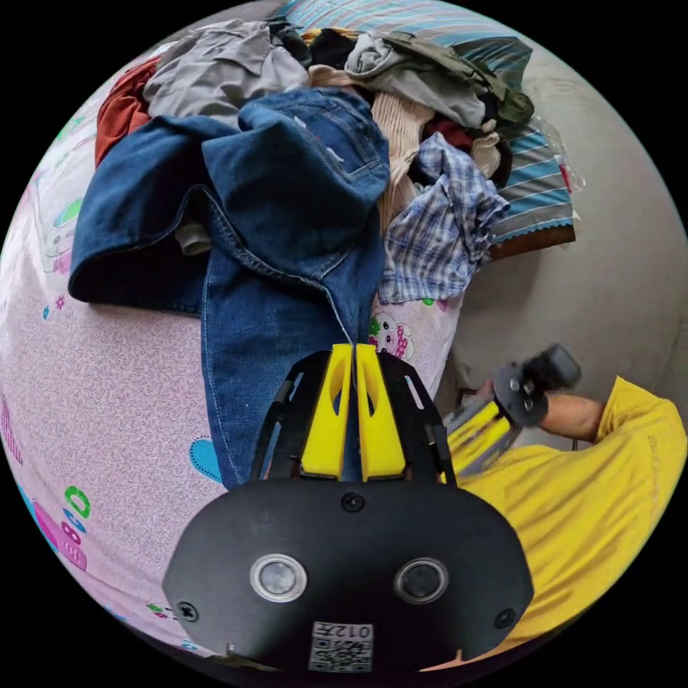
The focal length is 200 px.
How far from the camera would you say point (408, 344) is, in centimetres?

43.1

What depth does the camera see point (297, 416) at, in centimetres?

7.9

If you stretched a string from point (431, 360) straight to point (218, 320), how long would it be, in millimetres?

473

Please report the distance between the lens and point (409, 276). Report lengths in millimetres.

463

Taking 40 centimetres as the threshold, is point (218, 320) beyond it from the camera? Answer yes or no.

No

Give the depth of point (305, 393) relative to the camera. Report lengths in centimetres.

8.9

